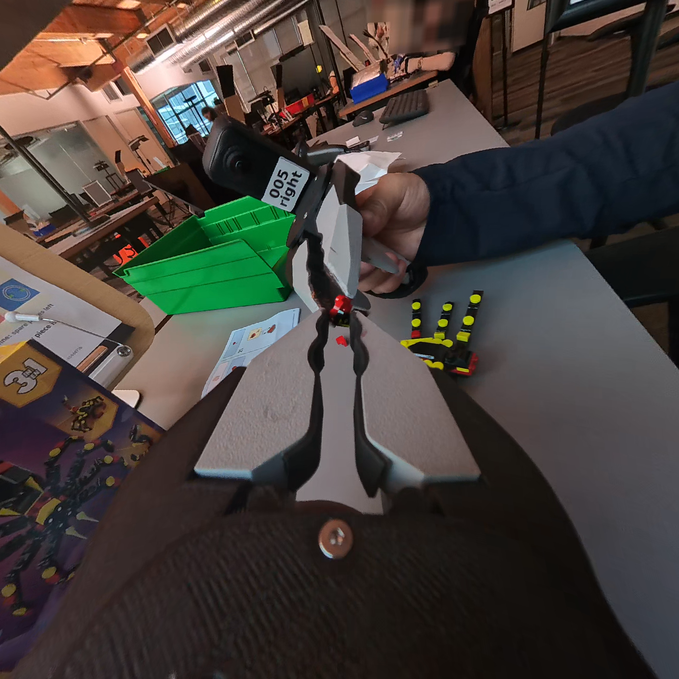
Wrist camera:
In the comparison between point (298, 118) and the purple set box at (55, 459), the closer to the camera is the purple set box at (55, 459).
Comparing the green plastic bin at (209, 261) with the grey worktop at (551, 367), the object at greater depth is the green plastic bin.
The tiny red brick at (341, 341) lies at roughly 27.5 cm from the camera.
